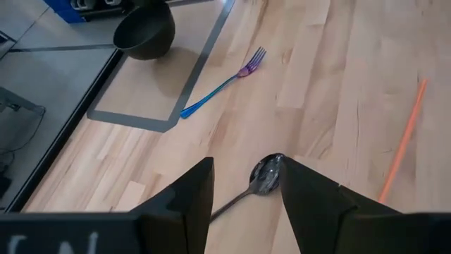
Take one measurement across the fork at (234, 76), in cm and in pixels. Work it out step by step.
True size: about 20.7 cm
Edge pixels: (184, 118), (266, 51)
Apparent size = sqrt((266 - 184)^2 + (118 - 51)^2) = 106 px
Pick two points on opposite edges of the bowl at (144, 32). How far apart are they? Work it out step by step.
True size: about 14.3 cm
Edge pixels: (114, 43), (174, 24)
Apparent size = sqrt((174 - 114)^2 + (43 - 24)^2) = 63 px
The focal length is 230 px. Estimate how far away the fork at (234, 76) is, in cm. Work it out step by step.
Distance = focal length * true size / apparent size = 230 * 20.7 / 106 = 44.9 cm
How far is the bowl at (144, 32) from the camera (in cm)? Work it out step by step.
Distance = focal length * true size / apparent size = 230 * 14.3 / 63 = 52.2 cm
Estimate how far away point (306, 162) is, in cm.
31.9
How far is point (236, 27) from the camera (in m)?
0.527
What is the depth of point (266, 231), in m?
0.292
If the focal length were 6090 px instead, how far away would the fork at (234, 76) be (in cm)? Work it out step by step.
Distance = focal length * true size / apparent size = 6090 * 20.7 / 106 = 1189.3 cm
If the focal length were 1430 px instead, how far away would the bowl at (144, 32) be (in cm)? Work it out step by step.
Distance = focal length * true size / apparent size = 1430 * 14.3 / 63 = 324.6 cm
